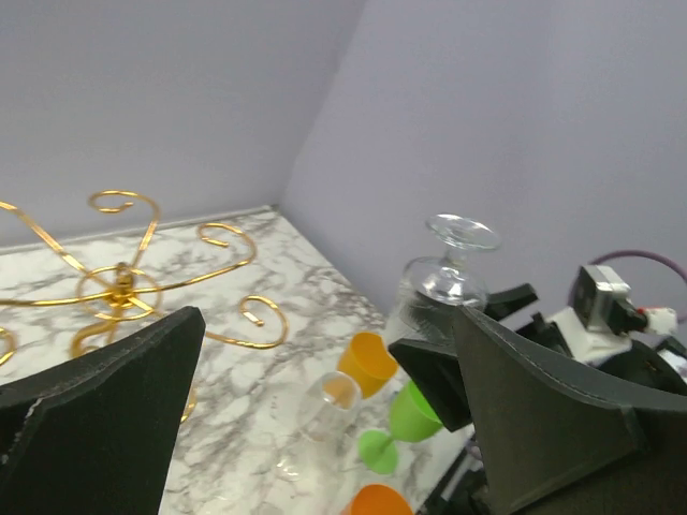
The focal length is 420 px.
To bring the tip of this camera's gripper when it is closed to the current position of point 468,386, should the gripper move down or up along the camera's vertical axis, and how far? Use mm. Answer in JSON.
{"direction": "down", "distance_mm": 21}

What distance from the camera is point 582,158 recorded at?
0.703 m

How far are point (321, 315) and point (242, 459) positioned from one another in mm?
356

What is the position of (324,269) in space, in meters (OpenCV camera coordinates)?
(-0.054, 0.017, 1.019)

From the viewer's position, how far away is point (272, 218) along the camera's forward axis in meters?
1.087

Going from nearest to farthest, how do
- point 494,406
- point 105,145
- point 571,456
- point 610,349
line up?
point 571,456
point 494,406
point 610,349
point 105,145

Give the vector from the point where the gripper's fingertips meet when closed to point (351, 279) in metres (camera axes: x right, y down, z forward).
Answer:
(0.018, 0.023, 0.919)

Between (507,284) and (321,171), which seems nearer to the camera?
(507,284)

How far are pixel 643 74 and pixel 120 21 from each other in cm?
76.0

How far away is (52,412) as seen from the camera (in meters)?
0.073

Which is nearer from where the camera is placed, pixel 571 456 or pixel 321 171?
pixel 571 456

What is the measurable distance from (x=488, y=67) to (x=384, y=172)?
11.64 inches

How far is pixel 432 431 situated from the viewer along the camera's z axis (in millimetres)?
593

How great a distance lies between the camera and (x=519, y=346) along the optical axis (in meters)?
0.104

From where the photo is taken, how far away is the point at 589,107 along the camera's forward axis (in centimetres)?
67.9

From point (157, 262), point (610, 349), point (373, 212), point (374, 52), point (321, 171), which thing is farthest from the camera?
point (321, 171)

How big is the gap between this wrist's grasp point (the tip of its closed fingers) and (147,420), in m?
0.065

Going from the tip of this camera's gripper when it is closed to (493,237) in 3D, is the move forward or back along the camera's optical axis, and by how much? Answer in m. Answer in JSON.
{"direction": "forward", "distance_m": 0.158}

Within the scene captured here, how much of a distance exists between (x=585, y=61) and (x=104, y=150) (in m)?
0.793

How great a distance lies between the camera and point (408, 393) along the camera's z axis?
0.594 meters

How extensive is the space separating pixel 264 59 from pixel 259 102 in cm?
9.0

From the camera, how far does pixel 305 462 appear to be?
0.623 metres

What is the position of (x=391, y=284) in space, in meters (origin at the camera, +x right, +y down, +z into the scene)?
(0.105, 0.052, 1.002)

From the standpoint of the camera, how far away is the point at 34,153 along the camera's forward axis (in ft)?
1.998

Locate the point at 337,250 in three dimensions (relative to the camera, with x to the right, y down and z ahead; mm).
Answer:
(-24, -31, 1080)

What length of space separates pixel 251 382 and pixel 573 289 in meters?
0.514

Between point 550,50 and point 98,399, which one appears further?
point 550,50
